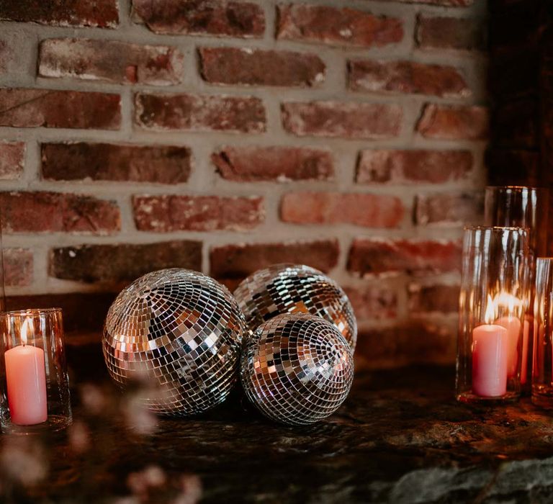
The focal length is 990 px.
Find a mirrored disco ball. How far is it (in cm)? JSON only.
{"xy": [176, 339], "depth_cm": 122.9}
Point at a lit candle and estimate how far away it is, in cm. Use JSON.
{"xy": [26, 381], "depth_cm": 123.8}
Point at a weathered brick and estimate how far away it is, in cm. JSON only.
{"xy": [122, 260], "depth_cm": 144.1}
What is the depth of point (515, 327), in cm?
138.1
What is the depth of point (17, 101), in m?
1.371
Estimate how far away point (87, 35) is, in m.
1.392
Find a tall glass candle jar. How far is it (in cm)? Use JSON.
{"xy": [536, 225], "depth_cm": 142.7}
